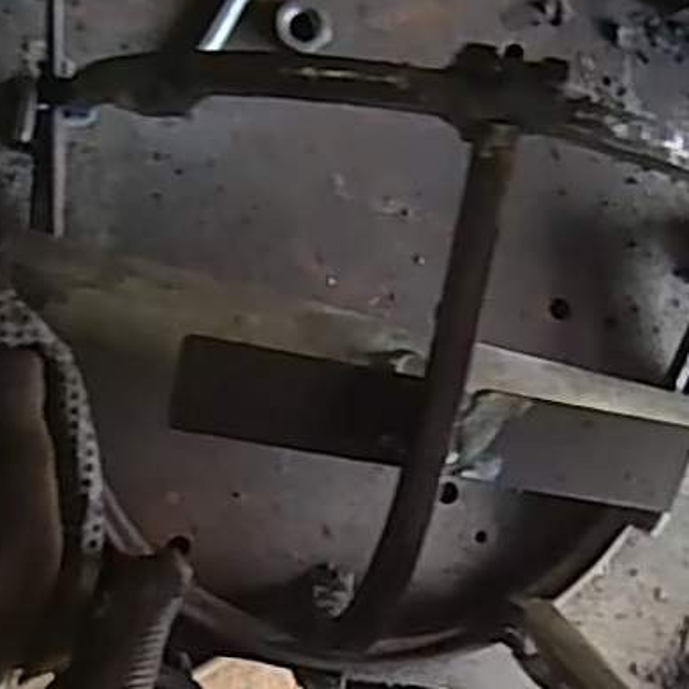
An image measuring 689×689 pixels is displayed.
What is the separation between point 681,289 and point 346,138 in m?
0.138

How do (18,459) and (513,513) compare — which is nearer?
(18,459)

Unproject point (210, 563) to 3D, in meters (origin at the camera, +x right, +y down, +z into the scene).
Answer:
(-0.047, 0.076, 0.360)

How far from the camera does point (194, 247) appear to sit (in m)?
0.355

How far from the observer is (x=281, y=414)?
10.66 inches

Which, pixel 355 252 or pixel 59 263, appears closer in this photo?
pixel 59 263

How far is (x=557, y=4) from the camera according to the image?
37.8 centimetres

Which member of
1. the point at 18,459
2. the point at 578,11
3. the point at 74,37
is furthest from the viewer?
the point at 578,11

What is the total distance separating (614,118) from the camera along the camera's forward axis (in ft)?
0.845

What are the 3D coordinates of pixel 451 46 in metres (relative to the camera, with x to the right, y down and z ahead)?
(0.040, -0.110, 0.373)

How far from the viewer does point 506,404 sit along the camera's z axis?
10.83 inches

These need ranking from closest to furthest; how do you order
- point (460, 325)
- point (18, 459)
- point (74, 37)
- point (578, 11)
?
point (460, 325)
point (18, 459)
point (74, 37)
point (578, 11)

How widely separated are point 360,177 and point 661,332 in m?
0.128

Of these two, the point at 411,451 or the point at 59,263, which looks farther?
the point at 59,263

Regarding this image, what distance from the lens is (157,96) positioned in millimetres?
269

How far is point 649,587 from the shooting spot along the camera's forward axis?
1.283 feet

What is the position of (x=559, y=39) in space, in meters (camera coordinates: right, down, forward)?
(0.080, -0.114, 0.379)

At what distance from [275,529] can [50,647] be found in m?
0.086

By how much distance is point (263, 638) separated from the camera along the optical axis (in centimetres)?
35.2

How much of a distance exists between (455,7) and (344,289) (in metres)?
0.112

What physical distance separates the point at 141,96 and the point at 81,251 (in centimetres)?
6.2

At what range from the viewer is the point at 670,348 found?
387 millimetres

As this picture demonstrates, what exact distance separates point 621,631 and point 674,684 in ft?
0.093
